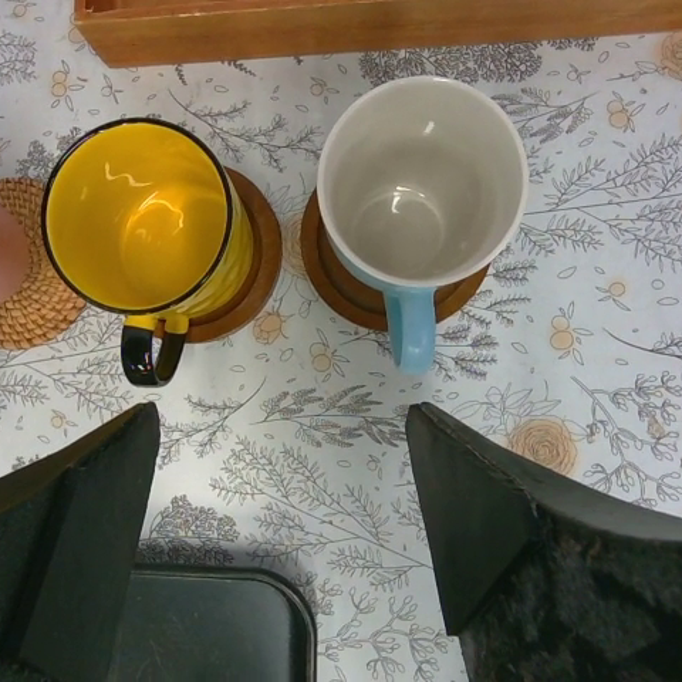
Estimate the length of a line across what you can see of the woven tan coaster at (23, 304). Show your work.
True size ≈ 10.4 cm
Opposite edges: (24, 348), (41, 181)
Apparent size = √((41 - 24)² + (348 - 181)²) = 168 px
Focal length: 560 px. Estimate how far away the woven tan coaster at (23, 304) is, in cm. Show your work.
Depth = focal length × true size / apparent size = 560 × 10.4 / 168 = 34.7 cm
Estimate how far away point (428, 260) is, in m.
0.311
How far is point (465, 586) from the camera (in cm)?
10.5
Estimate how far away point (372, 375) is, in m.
0.328
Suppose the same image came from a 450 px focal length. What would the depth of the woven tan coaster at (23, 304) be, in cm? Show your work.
Depth = focal length × true size / apparent size = 450 × 10.4 / 168 = 27.9 cm
